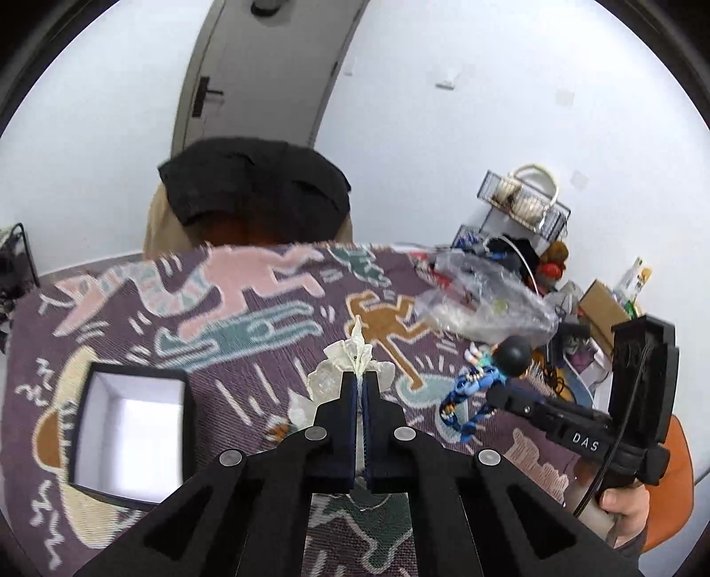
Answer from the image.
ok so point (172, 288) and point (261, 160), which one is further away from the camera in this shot point (261, 160)
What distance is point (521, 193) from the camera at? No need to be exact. 64 centimetres
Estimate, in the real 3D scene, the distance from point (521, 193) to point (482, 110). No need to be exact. 39 centimetres
